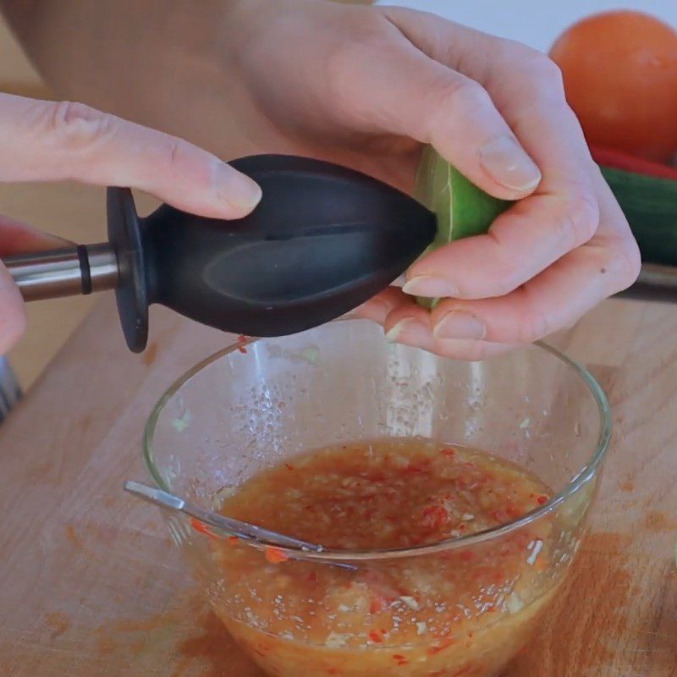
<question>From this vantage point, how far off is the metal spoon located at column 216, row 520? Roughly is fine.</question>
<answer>The metal spoon located at column 216, row 520 has a depth from the camera of 41 centimeters.</answer>
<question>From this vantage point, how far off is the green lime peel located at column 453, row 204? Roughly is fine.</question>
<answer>The green lime peel located at column 453, row 204 has a depth from the camera of 44 centimeters.</answer>
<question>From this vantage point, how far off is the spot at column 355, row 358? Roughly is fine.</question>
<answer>The spot at column 355, row 358 has a depth from the camera of 53 centimeters.</answer>
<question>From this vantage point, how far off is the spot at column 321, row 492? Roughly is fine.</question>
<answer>The spot at column 321, row 492 has a depth from the camera of 48 centimeters.</answer>
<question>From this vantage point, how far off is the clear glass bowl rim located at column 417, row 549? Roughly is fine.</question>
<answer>The clear glass bowl rim located at column 417, row 549 has a depth from the camera of 39 centimeters.</answer>
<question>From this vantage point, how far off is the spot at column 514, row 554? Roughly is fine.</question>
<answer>The spot at column 514, row 554 has a depth from the camera of 42 centimeters.</answer>
